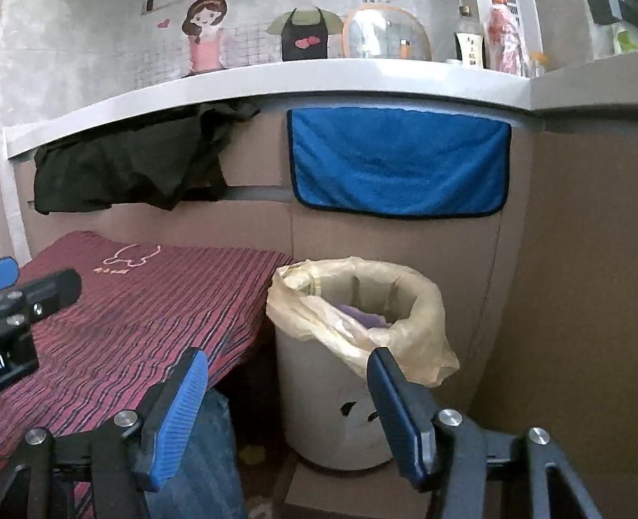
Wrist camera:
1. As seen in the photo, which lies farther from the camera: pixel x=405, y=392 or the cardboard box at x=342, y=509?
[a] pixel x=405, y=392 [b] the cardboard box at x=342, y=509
[b] the cardboard box at x=342, y=509
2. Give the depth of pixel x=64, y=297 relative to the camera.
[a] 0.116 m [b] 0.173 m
[a] 0.116 m
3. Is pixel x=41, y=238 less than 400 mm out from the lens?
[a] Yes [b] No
[b] No
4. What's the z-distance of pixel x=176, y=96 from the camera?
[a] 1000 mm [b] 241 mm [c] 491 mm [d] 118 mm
[c] 491 mm
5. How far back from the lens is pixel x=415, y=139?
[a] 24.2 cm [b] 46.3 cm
[b] 46.3 cm
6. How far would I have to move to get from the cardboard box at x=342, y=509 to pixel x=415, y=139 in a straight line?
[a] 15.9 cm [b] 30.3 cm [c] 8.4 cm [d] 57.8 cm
[d] 57.8 cm
